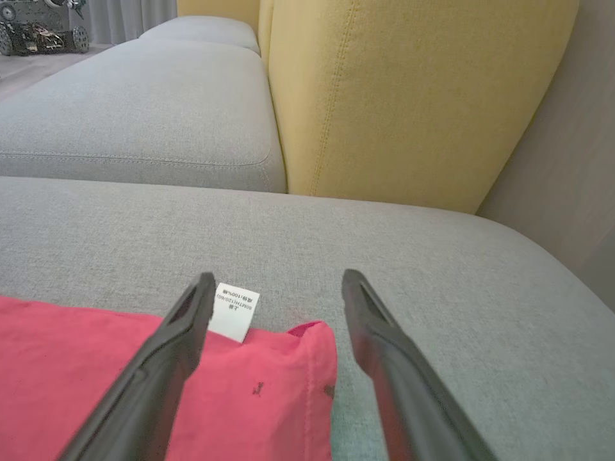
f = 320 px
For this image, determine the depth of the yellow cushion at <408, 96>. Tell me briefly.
About 413 mm.

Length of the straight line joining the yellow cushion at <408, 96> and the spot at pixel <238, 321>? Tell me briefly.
roughly 359 mm

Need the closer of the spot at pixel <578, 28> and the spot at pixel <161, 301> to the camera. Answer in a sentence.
The spot at pixel <161, 301> is nearer the lens.

